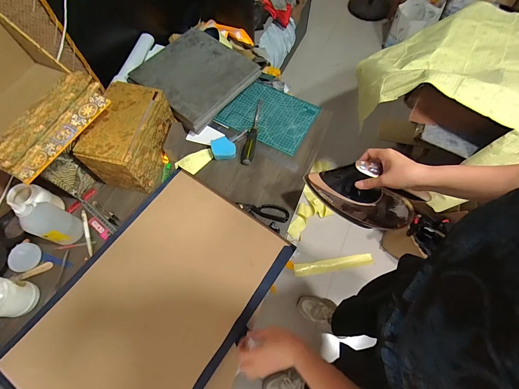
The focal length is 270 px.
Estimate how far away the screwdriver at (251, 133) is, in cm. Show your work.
Edges: (260, 101), (244, 165)
Real size across the view ≈ 20.3 cm
Size in pixels = sqrt((260 - 244)^2 + (165 - 101)^2) = 66 px
Depth = focal length * real size / size in pixels = 270 * 20.3 / 66 = 83.0 cm
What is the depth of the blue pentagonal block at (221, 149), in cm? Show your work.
Edges: (210, 148), (236, 148)
Real size across the view ≈ 7.6 cm
Size in pixels = 236 - 210 = 26 px
Depth = focal length * real size / size in pixels = 270 * 7.6 / 26 = 78.9 cm
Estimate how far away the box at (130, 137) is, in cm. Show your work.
Edges: (134, 83), (110, 185)
Real size across the view ≈ 28.1 cm
Size in pixels = sqrt((134 - 110)^2 + (185 - 83)^2) = 105 px
Depth = focal length * real size / size in pixels = 270 * 28.1 / 105 = 72.3 cm
